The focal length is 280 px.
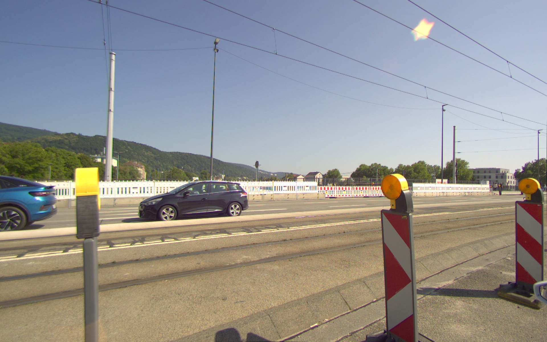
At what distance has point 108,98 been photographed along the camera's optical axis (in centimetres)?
1884

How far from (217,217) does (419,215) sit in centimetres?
710

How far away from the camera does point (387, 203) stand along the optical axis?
2287 mm

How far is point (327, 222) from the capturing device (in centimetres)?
826

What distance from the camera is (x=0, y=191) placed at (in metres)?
7.79

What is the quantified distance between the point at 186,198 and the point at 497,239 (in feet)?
30.6

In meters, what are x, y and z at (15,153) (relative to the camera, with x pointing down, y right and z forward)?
(-4.04, -55.54, 59.82)

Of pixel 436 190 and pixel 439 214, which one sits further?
pixel 436 190

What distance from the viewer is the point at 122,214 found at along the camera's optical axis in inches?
462

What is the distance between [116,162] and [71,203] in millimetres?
31764

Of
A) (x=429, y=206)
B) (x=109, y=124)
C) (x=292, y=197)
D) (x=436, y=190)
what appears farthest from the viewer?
(x=436, y=190)

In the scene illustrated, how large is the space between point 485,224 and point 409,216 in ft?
7.11

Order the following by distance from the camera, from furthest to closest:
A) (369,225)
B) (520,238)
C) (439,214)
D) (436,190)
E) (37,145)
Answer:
(37,145) > (436,190) > (439,214) > (369,225) > (520,238)

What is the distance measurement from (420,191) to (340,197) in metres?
13.7

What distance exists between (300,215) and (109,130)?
618 inches

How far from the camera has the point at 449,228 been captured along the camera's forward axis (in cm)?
740

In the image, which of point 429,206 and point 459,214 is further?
point 429,206

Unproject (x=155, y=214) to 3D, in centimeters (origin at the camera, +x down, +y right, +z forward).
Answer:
(141, -432, 1008)

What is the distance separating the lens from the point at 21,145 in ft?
190

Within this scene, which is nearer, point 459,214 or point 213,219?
point 213,219

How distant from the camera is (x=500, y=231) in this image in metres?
6.97

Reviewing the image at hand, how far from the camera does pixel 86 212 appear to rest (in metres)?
12.2

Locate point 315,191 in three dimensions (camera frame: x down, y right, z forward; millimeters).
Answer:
(1517, 3395, 23902)
